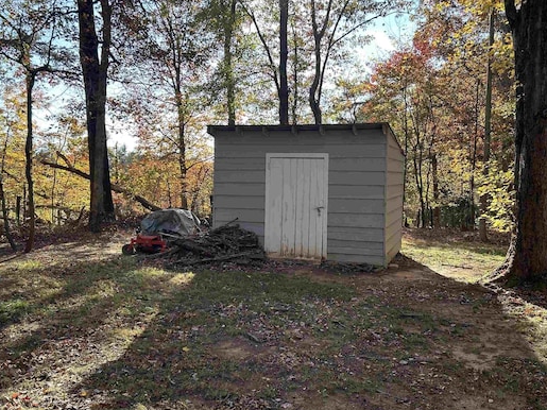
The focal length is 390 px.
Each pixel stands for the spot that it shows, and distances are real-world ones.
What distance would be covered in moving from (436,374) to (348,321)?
1328 mm

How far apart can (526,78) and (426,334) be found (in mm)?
3768

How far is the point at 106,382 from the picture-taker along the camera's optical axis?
3.01m

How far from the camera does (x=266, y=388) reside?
2955 millimetres

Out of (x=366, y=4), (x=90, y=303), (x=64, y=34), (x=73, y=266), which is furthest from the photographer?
(x=366, y=4)

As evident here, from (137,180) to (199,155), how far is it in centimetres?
267

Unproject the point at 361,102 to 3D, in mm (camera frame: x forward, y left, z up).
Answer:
(16232, -3728, 4320)

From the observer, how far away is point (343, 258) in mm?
7087

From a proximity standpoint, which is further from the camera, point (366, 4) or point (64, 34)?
point (366, 4)

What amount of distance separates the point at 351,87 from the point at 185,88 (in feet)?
21.8

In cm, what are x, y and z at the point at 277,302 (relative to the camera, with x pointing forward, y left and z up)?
(505, -6, -125)

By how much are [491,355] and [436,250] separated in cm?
688

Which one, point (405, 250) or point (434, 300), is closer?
point (434, 300)

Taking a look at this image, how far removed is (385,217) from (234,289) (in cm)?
296

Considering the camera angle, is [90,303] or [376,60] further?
[376,60]

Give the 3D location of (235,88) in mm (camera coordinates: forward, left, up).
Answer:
(13532, 1300, 4013)

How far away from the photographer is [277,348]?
3661 millimetres

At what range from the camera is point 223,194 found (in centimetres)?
781

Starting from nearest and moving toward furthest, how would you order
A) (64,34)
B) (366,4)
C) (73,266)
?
(73,266)
(64,34)
(366,4)

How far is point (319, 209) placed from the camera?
7.19m

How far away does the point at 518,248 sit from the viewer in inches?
211

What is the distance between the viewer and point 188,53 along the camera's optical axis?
1123cm

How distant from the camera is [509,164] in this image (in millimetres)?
12970
